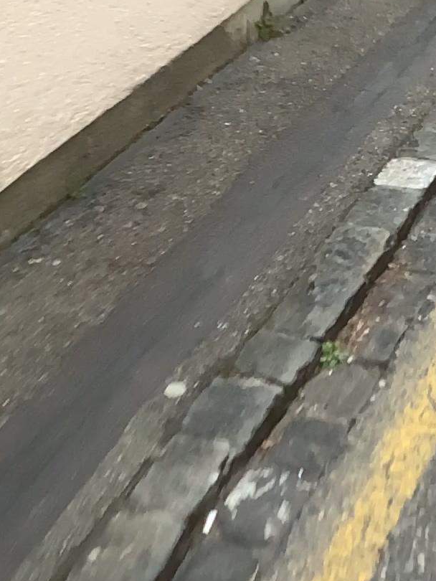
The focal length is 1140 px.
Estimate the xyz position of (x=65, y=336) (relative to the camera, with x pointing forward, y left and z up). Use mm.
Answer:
(2127, 281, -84)

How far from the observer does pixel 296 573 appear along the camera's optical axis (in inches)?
64.6

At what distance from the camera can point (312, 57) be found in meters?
3.11

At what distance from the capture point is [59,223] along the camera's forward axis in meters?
2.48

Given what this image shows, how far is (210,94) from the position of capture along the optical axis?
9.73 feet

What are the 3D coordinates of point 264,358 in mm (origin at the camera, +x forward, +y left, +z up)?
(2035, -83, -119)

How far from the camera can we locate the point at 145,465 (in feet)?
6.01

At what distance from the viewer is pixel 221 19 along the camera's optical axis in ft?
10.1

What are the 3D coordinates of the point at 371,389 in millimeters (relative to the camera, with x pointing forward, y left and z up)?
(1978, -267, -172)

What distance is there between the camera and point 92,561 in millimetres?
1676

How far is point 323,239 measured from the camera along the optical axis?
7.65 ft

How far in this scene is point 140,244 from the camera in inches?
93.5
